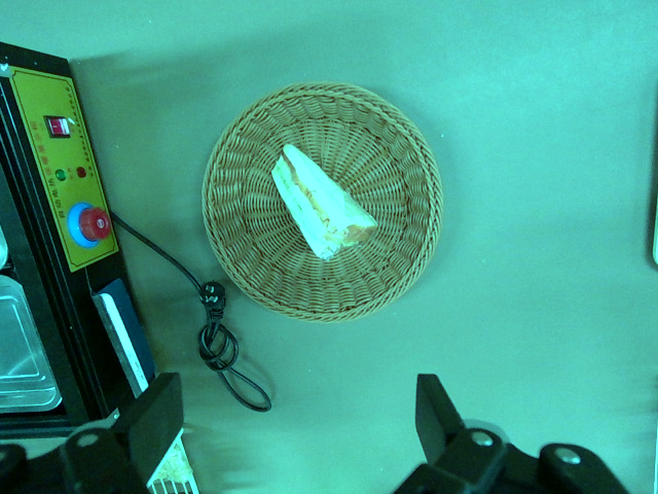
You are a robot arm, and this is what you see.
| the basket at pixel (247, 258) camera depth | 21 inches |
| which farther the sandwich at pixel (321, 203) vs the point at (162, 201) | the point at (162, 201) |
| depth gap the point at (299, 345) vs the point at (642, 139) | 5 inches |
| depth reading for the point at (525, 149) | 19 inches |
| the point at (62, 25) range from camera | 20 inches |
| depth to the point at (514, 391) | 23 inches |
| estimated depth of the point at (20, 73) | 17 inches |
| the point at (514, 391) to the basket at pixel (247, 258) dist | 17 inches |
